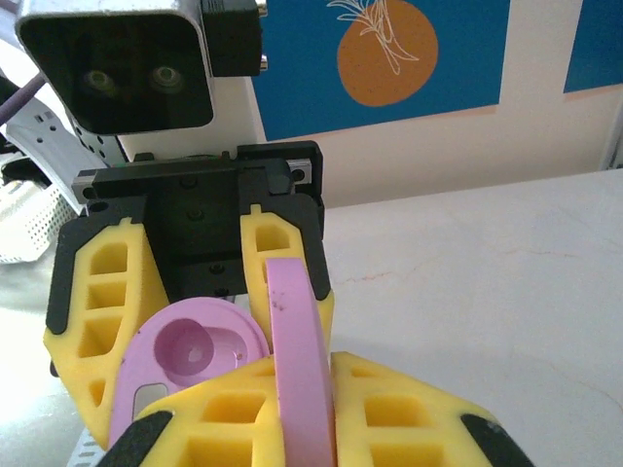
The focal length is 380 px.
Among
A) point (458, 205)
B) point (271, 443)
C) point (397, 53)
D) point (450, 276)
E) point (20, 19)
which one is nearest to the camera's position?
point (271, 443)

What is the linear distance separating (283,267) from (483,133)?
0.718 metres

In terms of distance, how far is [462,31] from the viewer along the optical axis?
1.945ft

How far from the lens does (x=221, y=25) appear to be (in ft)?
0.347

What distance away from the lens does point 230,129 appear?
14.9 centimetres

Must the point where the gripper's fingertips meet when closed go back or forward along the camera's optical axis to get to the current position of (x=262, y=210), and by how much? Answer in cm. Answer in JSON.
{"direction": "forward", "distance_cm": 3.5}

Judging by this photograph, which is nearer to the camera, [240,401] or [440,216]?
[240,401]

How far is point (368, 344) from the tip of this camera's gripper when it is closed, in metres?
0.389

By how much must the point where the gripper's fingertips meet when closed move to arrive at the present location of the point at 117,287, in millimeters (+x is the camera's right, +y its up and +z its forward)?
(-59, 18, 20)

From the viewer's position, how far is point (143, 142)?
0.476 ft

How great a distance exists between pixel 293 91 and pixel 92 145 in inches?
17.59

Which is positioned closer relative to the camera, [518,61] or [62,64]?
[62,64]

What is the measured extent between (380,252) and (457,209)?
0.168m

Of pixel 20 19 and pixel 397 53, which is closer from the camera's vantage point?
pixel 20 19

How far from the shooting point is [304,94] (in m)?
0.649

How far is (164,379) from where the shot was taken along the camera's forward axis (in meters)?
0.094

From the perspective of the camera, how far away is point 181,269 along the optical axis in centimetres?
15.9

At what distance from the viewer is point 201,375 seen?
99mm

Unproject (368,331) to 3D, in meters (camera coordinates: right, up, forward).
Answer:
(0.074, -0.123, 0.479)

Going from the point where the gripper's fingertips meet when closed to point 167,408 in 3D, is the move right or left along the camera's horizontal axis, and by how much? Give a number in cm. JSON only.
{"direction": "left", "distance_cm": 2.5}

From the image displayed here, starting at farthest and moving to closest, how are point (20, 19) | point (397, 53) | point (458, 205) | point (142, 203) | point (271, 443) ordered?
point (458, 205) → point (397, 53) → point (142, 203) → point (20, 19) → point (271, 443)

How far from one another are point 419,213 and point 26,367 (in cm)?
63.9

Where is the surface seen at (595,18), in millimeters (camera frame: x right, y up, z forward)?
(439, 330, 583)

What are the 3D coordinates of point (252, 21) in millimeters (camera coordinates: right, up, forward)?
(-16, 60, 107)

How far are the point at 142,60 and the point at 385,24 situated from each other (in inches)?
23.04

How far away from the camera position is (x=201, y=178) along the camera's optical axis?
0.141m

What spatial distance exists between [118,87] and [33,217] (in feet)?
2.534
